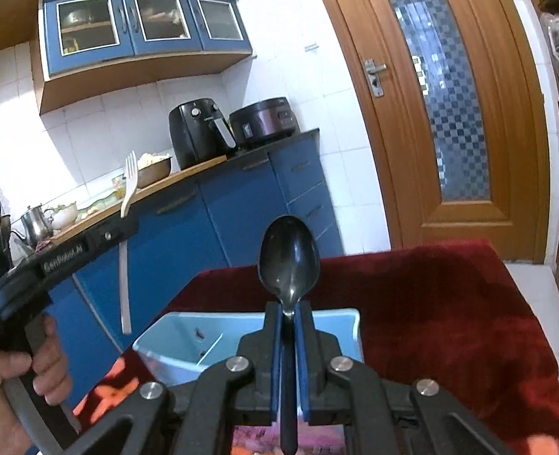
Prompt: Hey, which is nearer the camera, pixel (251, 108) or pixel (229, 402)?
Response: pixel (229, 402)

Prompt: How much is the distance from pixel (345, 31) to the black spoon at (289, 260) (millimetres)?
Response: 1328 mm

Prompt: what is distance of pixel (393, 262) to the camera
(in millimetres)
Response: 400 mm

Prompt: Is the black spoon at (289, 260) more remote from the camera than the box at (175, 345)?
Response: no

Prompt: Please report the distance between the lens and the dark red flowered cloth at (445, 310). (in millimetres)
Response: 266 mm

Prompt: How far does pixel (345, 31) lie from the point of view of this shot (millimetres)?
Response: 1044 mm

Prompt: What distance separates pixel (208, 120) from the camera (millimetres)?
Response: 1076 mm

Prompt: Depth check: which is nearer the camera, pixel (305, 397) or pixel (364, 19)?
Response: pixel (305, 397)

